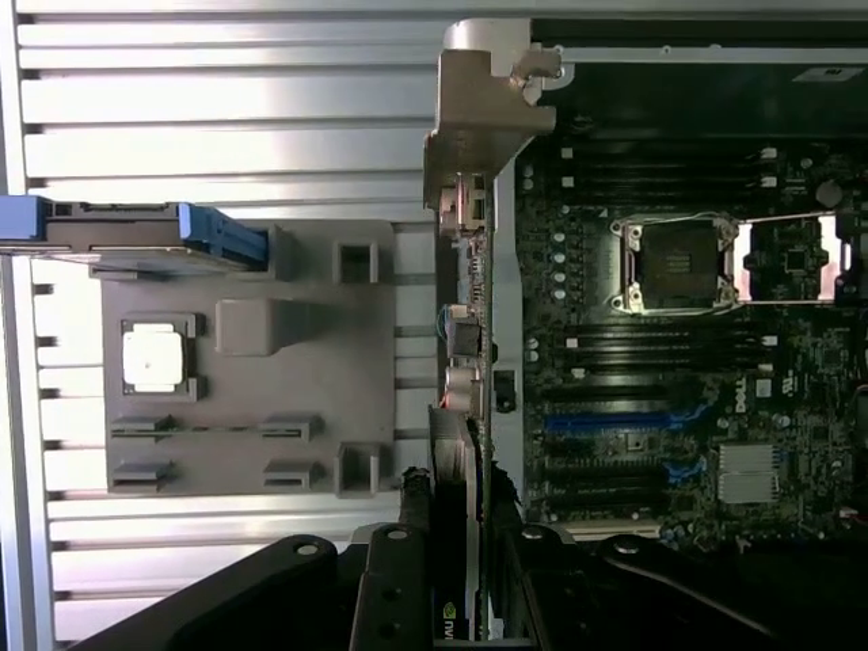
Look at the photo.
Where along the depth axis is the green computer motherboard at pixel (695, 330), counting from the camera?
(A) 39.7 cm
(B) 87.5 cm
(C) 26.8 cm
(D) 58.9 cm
(A) 39.7 cm
